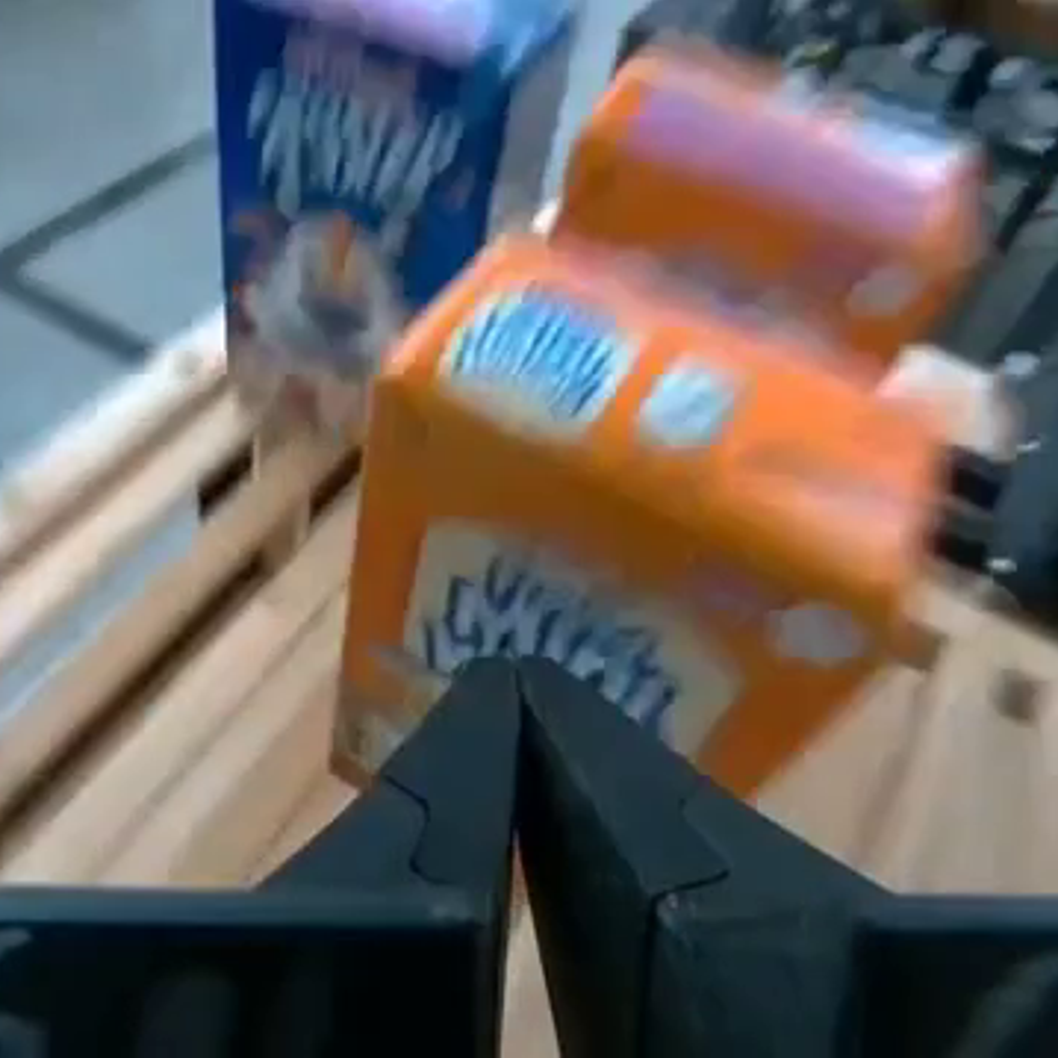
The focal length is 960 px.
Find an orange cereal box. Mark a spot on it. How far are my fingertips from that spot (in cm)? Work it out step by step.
Where the fingertips would meet: pixel (521, 702), depth ≈ 11.0 cm
Orange cereal box: pixel (646, 484), depth ≈ 14.3 cm
Ahead = object depth - fingertip depth = 14.3 - 11.0 = 3.3 cm
Right of the fingertips ≈ 2.2 cm
Down from the fingertips ≈ -2.7 cm
Straight-line distance = sqrt(ahead^2 + right^2 + down^2) = sqrt(3.3^2 + 2.2^2 + (-2.7)^2) = 4.8 cm
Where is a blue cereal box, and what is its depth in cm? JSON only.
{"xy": [390, 95], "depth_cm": 20.4}
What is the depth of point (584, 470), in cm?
14.6
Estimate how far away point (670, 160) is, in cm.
17.2
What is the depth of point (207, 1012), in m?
0.036
